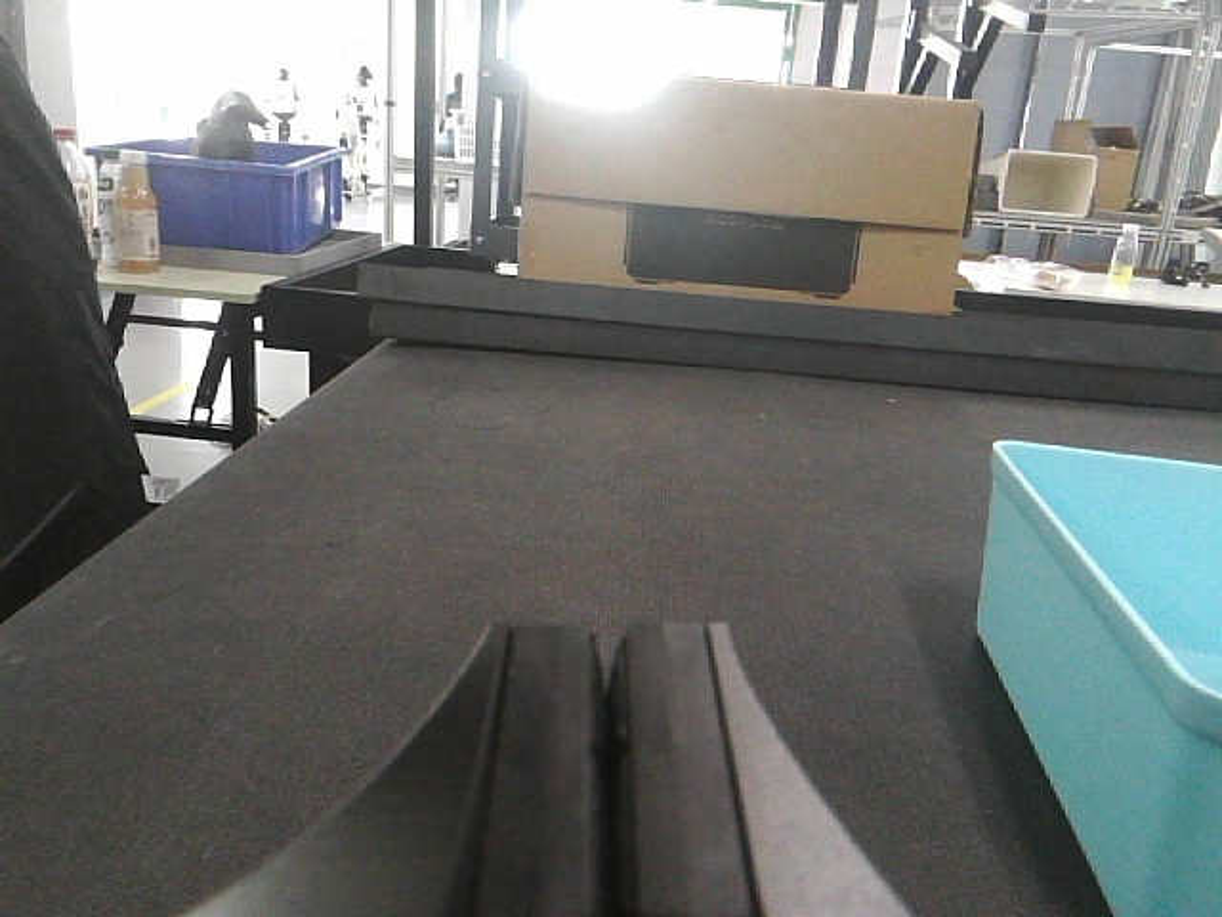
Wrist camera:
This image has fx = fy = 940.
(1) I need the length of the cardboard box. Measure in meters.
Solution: ~0.48 m.
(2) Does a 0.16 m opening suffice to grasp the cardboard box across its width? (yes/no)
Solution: No.
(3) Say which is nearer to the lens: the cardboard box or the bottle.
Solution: The cardboard box.
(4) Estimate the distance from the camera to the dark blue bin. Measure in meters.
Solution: ~1.79 m.
